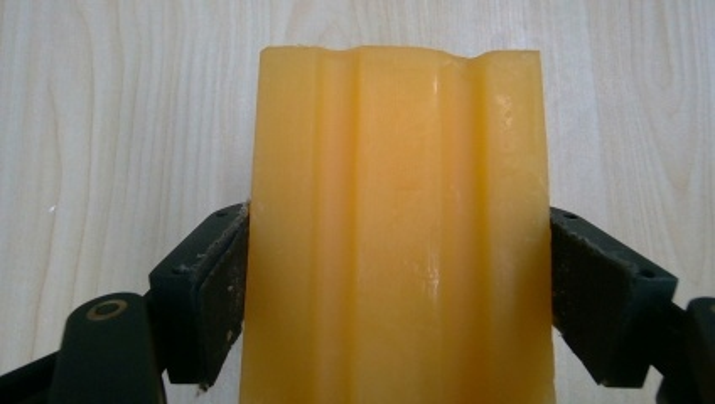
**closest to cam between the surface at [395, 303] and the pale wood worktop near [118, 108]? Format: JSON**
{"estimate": "surface at [395, 303]"}

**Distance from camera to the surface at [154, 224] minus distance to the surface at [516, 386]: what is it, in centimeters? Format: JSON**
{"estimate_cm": 10.2}

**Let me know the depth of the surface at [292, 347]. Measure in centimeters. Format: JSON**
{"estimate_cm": 7.3}

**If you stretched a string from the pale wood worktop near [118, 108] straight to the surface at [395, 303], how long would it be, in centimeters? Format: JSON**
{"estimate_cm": 18.0}

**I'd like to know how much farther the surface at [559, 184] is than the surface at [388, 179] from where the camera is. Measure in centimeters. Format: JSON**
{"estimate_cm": 10.0}

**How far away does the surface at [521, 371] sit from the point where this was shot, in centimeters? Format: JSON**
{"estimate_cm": 7.2}

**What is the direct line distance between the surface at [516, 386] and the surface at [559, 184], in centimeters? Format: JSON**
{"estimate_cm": 13.0}

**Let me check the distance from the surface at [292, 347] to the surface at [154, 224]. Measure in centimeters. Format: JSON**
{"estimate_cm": 13.2}

